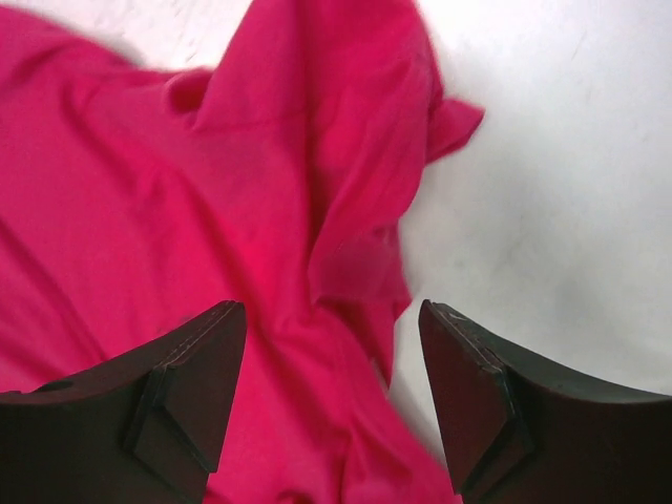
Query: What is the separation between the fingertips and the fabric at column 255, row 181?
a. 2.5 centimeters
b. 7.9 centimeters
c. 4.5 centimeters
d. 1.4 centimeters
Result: b. 7.9 centimeters
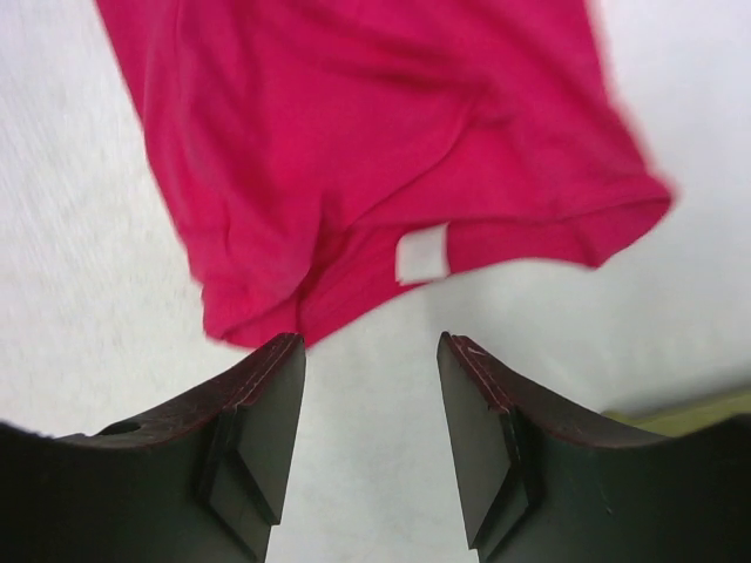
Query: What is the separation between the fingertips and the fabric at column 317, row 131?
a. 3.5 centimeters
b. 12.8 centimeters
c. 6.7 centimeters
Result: b. 12.8 centimeters
